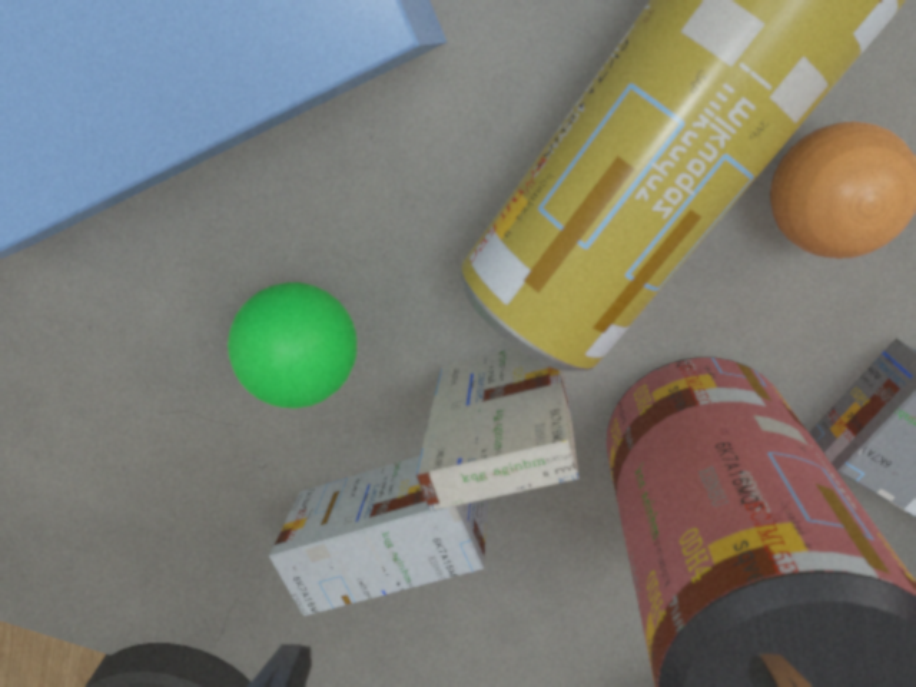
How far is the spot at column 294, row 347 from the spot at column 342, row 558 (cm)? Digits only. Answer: 8.0
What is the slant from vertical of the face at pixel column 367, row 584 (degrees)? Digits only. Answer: 90
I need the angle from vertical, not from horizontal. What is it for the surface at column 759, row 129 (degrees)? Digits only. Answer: 62
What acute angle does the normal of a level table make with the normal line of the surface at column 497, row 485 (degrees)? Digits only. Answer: 0
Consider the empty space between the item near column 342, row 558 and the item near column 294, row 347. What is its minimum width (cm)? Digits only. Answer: 4.3
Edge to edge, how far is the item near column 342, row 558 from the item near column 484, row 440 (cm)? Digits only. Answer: 2.0
